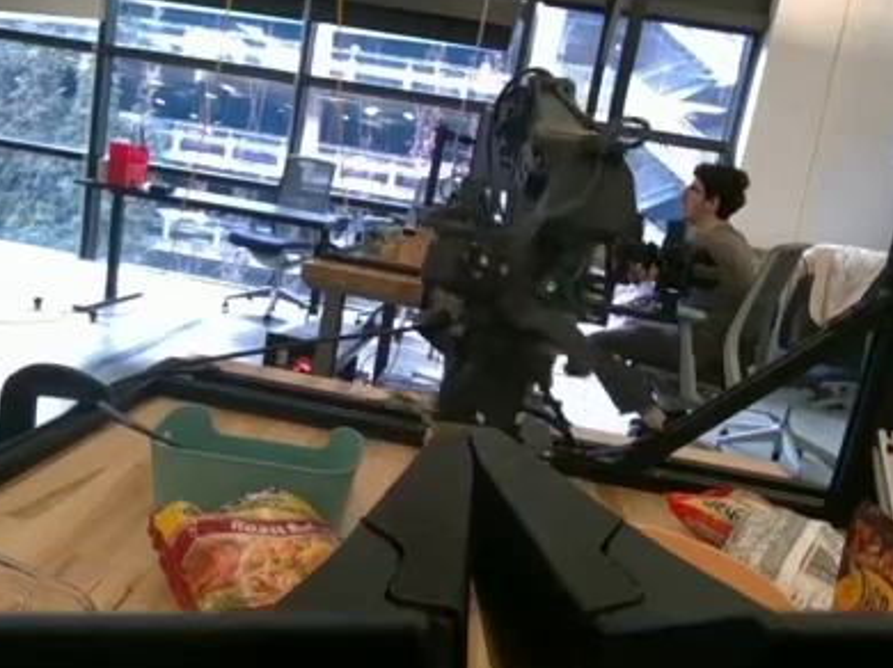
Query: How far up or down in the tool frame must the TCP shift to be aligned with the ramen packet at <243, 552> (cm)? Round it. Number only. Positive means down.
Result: 20
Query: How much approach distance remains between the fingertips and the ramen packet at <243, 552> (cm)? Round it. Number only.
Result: 25
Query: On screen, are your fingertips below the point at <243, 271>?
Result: yes
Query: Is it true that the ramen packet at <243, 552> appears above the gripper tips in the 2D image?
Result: no
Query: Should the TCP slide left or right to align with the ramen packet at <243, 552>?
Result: left
